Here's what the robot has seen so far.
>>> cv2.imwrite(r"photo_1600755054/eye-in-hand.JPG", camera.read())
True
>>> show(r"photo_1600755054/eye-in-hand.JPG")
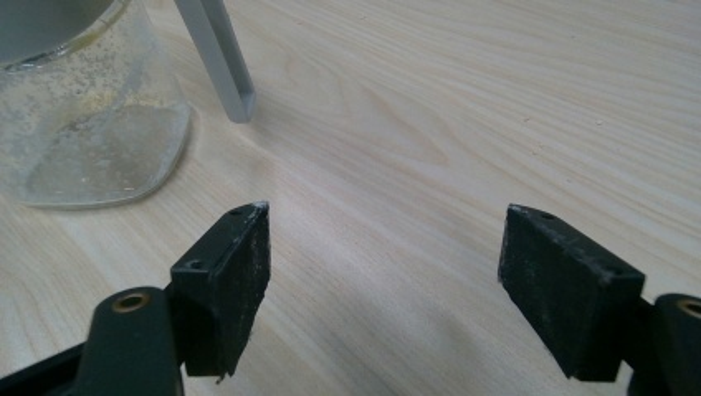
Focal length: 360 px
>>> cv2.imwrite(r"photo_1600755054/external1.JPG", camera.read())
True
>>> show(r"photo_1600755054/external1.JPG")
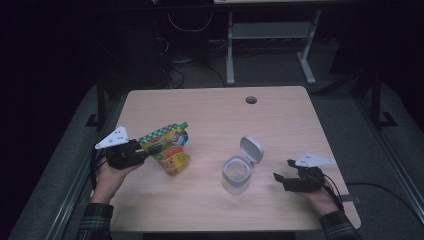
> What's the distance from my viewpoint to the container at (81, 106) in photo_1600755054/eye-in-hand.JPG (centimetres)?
Roughly 12.1 cm from the viewpoint.
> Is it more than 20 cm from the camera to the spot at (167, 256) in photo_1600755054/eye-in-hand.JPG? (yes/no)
no
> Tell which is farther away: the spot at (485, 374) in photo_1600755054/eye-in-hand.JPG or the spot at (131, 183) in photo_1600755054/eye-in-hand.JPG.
the spot at (131, 183) in photo_1600755054/eye-in-hand.JPG
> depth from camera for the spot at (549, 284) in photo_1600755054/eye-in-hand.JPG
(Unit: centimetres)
7.7 cm, roughly.
